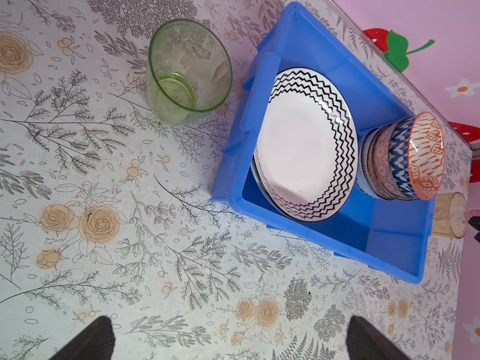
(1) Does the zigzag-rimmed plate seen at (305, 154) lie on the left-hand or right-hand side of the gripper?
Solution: Right.
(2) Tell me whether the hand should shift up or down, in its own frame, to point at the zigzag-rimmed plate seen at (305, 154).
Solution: In the gripper frame, pointing straight at the zigzag-rimmed plate seen at (305, 154) requires the gripper to move down.
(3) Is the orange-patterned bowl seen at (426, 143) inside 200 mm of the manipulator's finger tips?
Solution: No
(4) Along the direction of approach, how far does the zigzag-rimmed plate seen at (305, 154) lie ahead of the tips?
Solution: The zigzag-rimmed plate seen at (305, 154) is 0.308 m ahead.
